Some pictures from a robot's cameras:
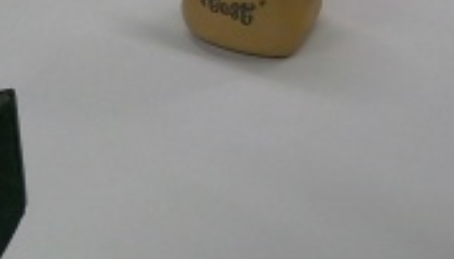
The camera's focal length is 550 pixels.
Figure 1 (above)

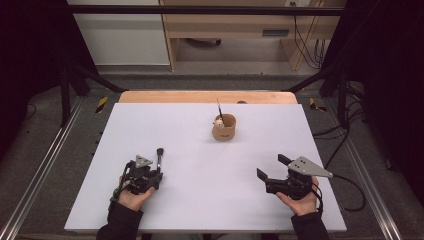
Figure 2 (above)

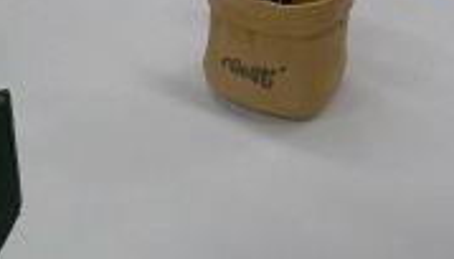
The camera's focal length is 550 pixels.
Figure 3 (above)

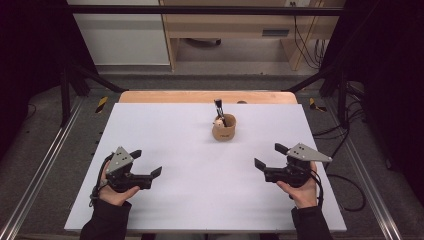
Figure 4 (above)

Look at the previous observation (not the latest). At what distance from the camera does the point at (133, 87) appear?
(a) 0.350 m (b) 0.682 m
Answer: a
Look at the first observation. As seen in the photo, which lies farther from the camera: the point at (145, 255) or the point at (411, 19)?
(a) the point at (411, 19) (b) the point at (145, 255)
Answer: a
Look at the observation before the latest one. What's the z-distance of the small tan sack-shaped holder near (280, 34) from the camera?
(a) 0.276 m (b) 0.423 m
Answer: a
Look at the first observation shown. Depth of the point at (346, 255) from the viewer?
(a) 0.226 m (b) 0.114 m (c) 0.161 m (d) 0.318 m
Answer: a
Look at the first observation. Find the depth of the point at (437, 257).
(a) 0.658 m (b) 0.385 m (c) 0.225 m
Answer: c
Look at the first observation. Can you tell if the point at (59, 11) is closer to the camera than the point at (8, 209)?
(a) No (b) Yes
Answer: a
